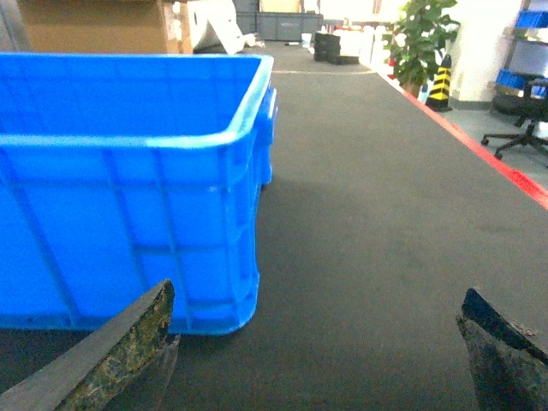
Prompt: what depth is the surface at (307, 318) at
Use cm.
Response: 29.8

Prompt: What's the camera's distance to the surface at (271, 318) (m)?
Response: 0.298

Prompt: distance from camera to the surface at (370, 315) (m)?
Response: 0.302

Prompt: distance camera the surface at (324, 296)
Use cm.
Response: 32.1

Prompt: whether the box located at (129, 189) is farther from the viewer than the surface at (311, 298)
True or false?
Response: false

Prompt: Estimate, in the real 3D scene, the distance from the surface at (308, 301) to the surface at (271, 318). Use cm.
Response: 3.9

